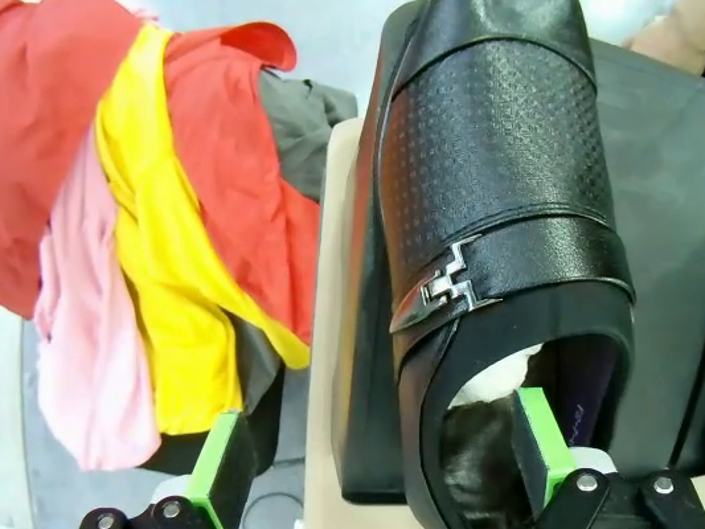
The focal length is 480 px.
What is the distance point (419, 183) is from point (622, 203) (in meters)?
0.124

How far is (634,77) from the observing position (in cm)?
20.4

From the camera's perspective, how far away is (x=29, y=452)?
1.132 meters

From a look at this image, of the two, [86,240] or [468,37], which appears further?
[86,240]

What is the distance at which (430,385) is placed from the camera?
0.146 m

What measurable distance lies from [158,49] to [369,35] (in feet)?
2.812

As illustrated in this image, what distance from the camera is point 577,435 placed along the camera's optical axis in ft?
0.544

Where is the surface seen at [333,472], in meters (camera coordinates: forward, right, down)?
(0.297, -0.013, 0.138)

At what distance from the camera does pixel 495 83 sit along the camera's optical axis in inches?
6.18

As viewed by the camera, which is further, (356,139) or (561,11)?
(356,139)

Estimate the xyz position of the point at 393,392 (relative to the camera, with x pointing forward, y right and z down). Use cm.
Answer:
(22.7, 2.0, 6.2)

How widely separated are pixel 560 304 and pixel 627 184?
0.431 ft

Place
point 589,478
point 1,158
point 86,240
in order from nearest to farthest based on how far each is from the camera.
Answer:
point 589,478
point 1,158
point 86,240

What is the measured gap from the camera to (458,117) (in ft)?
0.525

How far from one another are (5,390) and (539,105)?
155.9 centimetres

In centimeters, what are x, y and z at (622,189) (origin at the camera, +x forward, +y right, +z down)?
(21.5, 13.6, -3.9)

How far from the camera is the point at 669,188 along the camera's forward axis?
215 mm

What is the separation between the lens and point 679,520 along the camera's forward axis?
0.069 m

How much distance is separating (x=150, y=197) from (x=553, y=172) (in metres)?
0.490

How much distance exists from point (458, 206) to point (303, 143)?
32.3 centimetres

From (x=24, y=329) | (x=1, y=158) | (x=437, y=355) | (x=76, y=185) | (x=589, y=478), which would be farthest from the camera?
(x=24, y=329)

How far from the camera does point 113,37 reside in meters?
0.440

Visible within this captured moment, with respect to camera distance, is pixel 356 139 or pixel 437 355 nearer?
pixel 437 355
